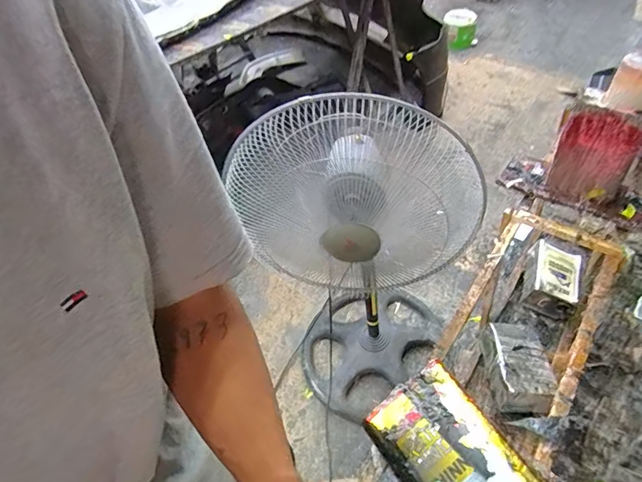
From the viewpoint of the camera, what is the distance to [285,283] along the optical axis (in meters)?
1.62

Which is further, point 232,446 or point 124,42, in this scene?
point 232,446

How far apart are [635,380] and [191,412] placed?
140.6 centimetres

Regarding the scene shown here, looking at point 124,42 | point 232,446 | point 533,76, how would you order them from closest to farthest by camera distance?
point 124,42 → point 232,446 → point 533,76

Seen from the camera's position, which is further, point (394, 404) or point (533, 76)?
point (533, 76)

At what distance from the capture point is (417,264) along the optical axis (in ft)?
2.86

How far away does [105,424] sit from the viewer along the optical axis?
11.75 inches

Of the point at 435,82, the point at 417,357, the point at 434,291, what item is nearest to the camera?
the point at 417,357

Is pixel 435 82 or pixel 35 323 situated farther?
pixel 435 82

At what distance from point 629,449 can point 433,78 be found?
5.569 feet

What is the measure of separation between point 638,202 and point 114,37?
1195 millimetres

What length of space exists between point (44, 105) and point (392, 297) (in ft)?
4.60

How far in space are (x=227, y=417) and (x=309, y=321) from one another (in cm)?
115.9

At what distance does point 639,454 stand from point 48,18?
1.49 metres

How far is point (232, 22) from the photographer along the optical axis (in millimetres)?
1252

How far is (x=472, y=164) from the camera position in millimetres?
702

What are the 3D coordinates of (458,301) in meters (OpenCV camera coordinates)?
(0.503, 0.218, 1.469)

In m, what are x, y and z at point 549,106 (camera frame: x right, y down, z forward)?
(1.313, -0.767, 2.269)

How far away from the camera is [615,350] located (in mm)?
1261

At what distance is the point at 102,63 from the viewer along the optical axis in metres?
0.22

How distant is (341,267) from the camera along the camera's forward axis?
3.333 feet

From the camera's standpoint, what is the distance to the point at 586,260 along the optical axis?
1.50m

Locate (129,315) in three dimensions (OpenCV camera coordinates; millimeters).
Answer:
(-119, 47, 275)
